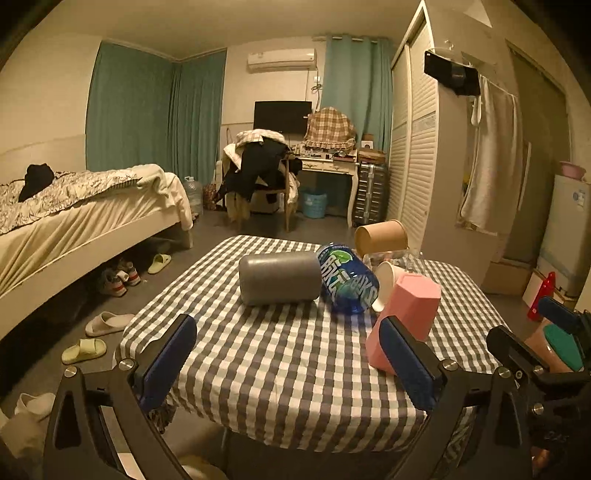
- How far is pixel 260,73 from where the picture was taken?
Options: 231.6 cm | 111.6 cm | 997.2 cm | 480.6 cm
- 231.6 cm
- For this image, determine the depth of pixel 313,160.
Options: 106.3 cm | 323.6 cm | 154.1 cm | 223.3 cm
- 223.3 cm
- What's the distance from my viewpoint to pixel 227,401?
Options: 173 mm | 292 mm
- 173 mm
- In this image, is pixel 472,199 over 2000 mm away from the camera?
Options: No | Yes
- No
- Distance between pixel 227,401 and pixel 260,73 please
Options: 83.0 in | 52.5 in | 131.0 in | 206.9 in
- 131.0 in
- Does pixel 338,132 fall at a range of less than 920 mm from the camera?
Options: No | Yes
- No
